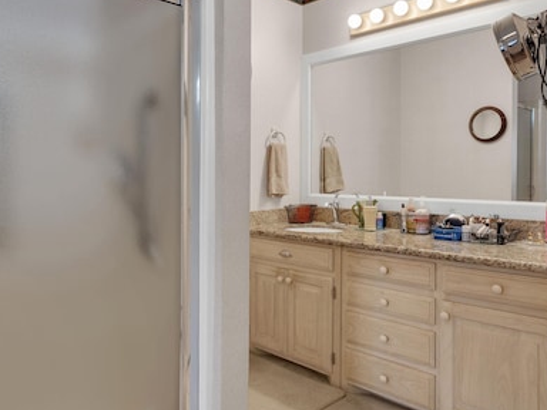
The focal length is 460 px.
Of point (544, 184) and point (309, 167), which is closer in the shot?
point (544, 184)

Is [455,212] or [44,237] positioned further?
[455,212]

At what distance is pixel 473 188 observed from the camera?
263 cm

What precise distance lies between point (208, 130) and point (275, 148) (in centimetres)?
163

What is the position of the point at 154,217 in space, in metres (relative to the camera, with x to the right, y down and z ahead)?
(-0.40, 0.04, 1.52)

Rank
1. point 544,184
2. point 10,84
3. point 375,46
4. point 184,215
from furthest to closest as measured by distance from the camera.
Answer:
point 375,46, point 544,184, point 184,215, point 10,84

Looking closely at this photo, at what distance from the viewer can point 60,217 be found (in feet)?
4.29

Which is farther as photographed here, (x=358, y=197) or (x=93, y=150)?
(x=358, y=197)

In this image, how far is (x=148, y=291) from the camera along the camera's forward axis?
5.03ft

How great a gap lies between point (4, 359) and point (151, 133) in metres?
0.77

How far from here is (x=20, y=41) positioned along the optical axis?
1.19 meters

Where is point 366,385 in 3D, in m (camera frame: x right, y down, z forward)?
(0.47, 0.91, 2.41)

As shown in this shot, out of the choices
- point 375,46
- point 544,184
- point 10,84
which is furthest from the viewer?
point 375,46

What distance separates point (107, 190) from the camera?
1.40 metres

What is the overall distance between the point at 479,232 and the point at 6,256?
211 centimetres

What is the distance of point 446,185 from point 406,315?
92 centimetres

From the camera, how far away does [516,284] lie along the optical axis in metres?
1.87

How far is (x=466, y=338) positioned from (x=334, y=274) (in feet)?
2.32

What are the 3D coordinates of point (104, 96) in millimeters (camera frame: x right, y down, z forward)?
(-518, -336, 1366)

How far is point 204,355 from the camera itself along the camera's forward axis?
1650mm

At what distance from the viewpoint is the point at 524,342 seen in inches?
73.7

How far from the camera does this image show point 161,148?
4.97ft

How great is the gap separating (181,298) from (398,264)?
1095 millimetres
